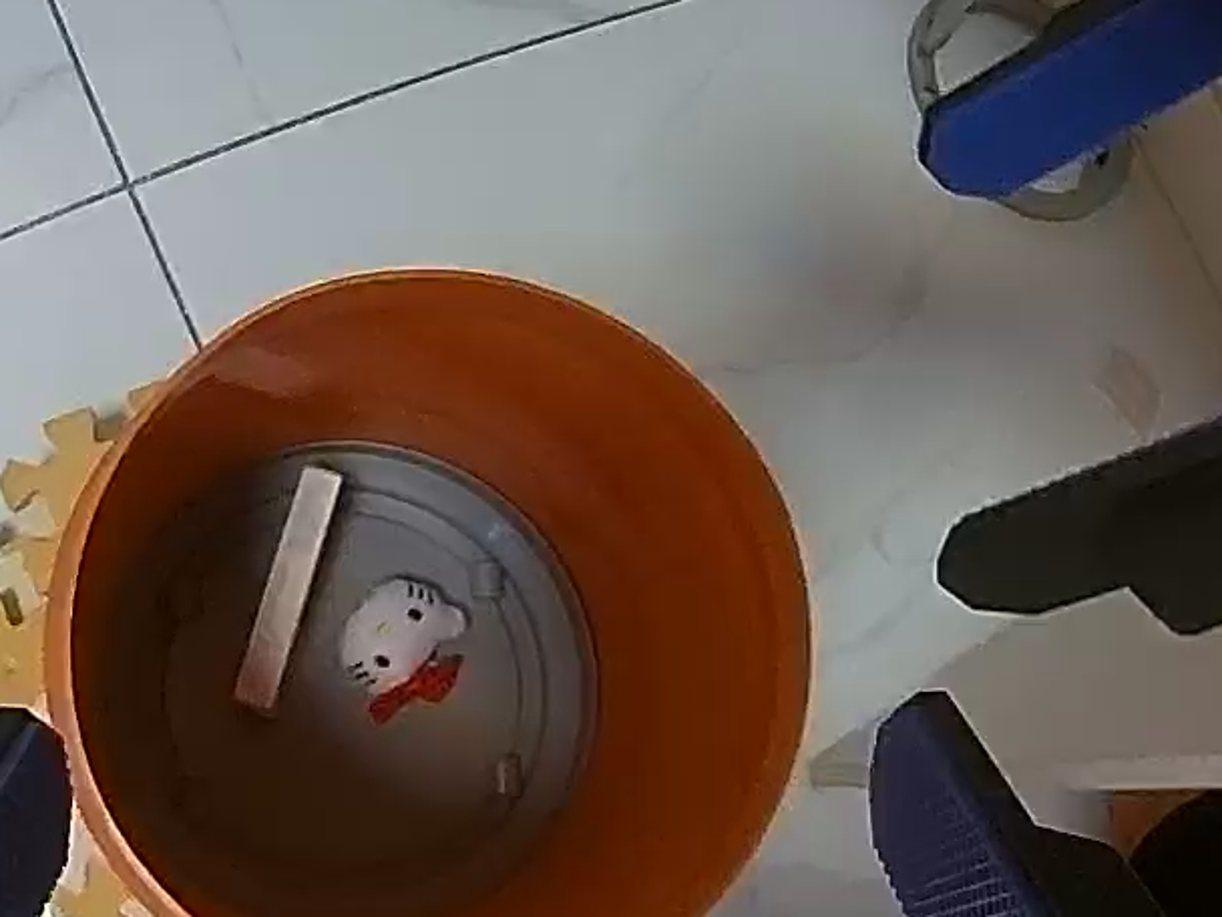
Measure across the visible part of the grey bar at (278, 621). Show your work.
Actual size ≈ 11.4 cm
Opposite edges: (251, 711), (325, 466)
Size in the image = √((325 − 251)² + (711 − 466)²) = 256 px
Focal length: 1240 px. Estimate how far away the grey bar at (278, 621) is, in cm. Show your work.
Distance from the camera = focal length × actual size ÷ size in the image = 1240 × 11.4 ÷ 256 = 55.2 cm
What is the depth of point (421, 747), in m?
0.546
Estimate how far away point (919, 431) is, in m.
0.769
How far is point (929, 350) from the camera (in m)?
0.787
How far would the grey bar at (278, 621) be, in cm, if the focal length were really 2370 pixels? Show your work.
Distance from the camera = focal length × actual size ÷ size in the image = 2370 × 11.4 ÷ 256 = 105.5 cm
